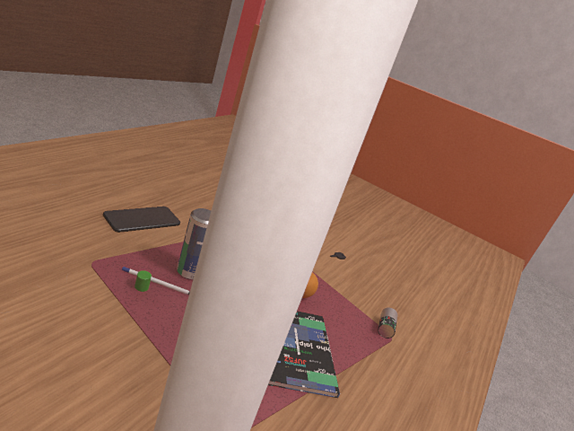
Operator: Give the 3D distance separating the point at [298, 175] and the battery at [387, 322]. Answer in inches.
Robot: Approximately 29.9 in
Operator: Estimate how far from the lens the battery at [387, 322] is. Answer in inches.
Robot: Approximately 37.2 in
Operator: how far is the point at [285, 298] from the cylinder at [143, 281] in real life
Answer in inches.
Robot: Approximately 23.8 in
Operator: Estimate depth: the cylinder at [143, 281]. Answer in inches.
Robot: Approximately 32.7 in
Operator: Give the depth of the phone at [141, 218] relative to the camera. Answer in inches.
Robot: Approximately 40.8 in
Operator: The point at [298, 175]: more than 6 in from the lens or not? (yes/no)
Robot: Yes
